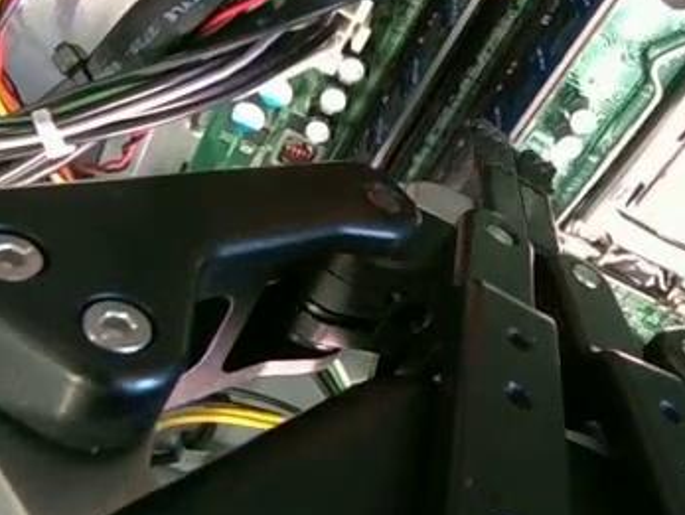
**Question:** Depth to point x=310, y=296, please.
A. 238 millimeters
B. 111 millimeters
**Answer:** B.

**Question:** How far away does point x=135, y=350 sit from the point where this was shot?
A. 24 millimeters
B. 42 millimeters
C. 14 millimeters
D. 73 millimeters
**Answer:** D.

**Question:** How do point x=453, y=52 and point x=12, y=231 compare, which is closer to the camera?
A. point x=453, y=52
B. point x=12, y=231
**Answer:** B.

**Question:** Please tell me the depth of point x=202, y=129 as seen from the camera.
A. 207 millimeters
B. 30 millimeters
C. 57 millimeters
D. 109 millimeters
**Answer:** A.

**Question:** Estimate how far from the lens point x=137, y=289 is.
A. 166 millimeters
B. 79 millimeters
**Answer:** B.

**Question:** How far away does point x=648, y=182 sit from the point where this was shot?
A. 312 millimeters
B. 114 millimeters
C. 188 millimeters
D. 69 millimeters
**Answer:** C.

**Question:** Determine the distance from point x=648, y=182 to point x=453, y=52.
A. 27 millimeters
B. 60 millimeters
**Answer:** B.

